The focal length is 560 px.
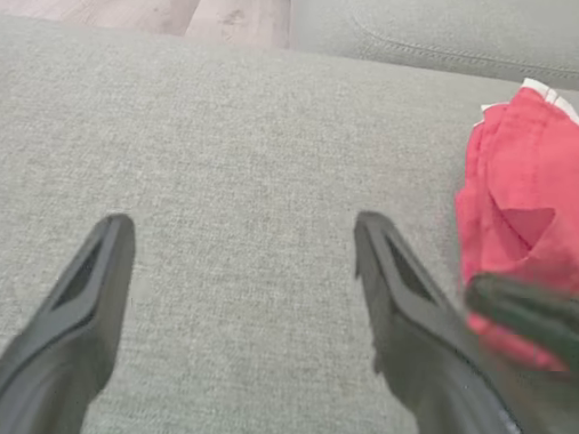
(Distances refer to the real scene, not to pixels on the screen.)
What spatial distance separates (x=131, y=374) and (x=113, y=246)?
9.2cm

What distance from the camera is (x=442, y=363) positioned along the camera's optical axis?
0.077 metres

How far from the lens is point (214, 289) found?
20.1 cm

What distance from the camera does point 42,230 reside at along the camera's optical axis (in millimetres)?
209

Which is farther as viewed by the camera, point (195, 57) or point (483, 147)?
point (195, 57)

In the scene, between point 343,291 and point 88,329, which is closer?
point 88,329

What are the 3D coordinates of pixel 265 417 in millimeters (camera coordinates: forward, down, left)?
(169, 59, 7)

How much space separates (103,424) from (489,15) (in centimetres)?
62.7

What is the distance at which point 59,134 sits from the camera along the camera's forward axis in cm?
26.2

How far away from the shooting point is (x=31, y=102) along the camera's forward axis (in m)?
0.283

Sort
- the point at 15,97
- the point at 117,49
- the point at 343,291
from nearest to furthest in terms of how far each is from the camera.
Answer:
the point at 343,291 → the point at 15,97 → the point at 117,49

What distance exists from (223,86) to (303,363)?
20.0 centimetres

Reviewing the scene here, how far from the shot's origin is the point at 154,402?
166 mm

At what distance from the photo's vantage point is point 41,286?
0.190 meters

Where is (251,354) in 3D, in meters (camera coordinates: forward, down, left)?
(0.184, 0.045, 0.012)

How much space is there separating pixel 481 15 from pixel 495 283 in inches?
22.07

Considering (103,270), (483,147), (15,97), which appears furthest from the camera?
(15,97)

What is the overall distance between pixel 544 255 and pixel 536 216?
20 mm

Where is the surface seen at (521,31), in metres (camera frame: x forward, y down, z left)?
(0.625, -0.205, -0.255)

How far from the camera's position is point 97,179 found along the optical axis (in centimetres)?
23.7

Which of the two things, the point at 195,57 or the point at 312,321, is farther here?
the point at 195,57

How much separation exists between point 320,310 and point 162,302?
2.18 inches

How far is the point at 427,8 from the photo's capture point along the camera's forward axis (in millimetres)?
639
